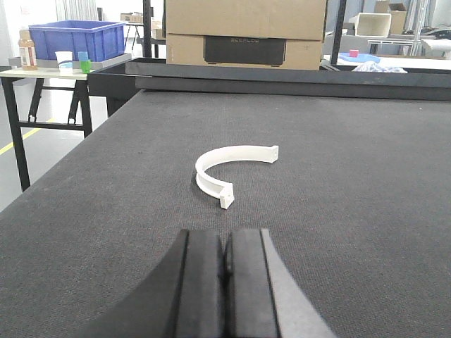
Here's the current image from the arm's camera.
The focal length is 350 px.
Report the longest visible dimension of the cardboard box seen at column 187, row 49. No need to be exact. 466mm
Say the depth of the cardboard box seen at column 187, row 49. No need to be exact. 1055mm
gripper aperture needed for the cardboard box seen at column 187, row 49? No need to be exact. 83mm
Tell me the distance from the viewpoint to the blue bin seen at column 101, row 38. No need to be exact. 1692mm
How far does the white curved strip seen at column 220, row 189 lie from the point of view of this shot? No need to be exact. 449mm
